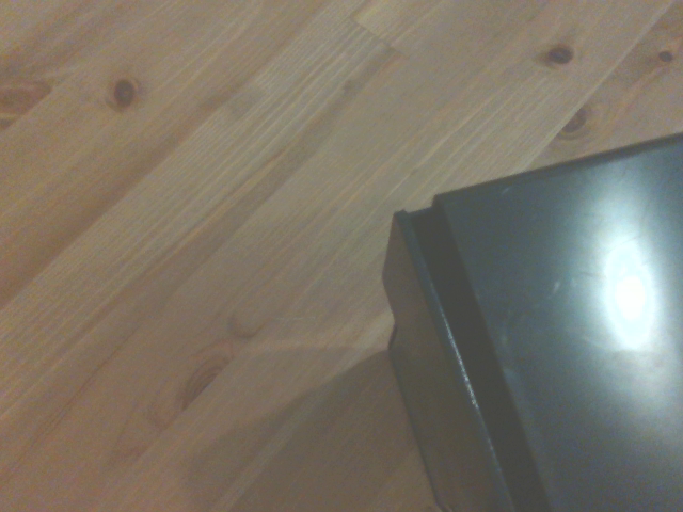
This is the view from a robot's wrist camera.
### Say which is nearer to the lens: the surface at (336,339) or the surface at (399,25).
Of the surface at (336,339) and the surface at (399,25), nearest the camera position is the surface at (336,339).

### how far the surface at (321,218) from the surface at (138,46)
A string stretched from the surface at (321,218) to the surface at (138,46) would measure 15.3 cm.

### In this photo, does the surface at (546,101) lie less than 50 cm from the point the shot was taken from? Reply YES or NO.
YES.

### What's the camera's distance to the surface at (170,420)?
In this image, the depth of the surface at (170,420) is roughly 29.9 cm.

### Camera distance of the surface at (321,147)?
The estimated depth of the surface at (321,147) from the camera is 35.1 cm.

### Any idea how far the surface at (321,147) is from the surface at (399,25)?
The surface at (399,25) lies at a distance from the surface at (321,147) of about 9.4 cm.

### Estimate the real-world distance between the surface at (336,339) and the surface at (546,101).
The distance separating the surface at (336,339) and the surface at (546,101) is roughly 17.9 cm.

